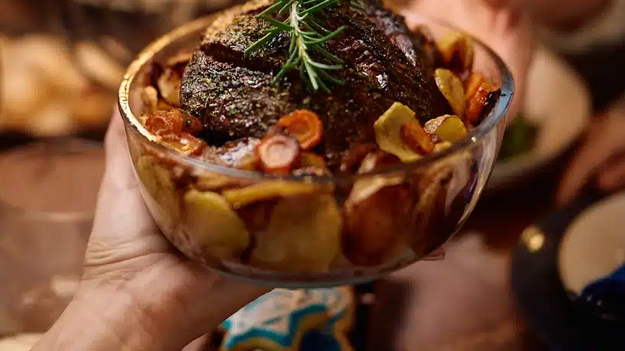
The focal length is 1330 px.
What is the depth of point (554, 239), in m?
0.959
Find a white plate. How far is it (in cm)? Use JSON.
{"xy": [550, 114], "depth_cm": 112.5}
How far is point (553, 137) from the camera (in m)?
1.089
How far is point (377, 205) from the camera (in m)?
0.692
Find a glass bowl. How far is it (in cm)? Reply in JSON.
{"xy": [309, 205], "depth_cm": 68.7}
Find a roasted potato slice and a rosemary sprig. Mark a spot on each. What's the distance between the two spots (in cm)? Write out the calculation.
Roasted potato slice: pixel (267, 192), depth ≈ 68.6 cm
Rosemary sprig: pixel (313, 2), depth ≈ 78.9 cm
Difference in the image plane ≈ 10.7 cm
Depth difference = 78.9 - 68.6 = 10.3 cm
Distance = √(difference in the image plane² + depth difference²) = √(10.7² + 10.3²) = 14.9 cm
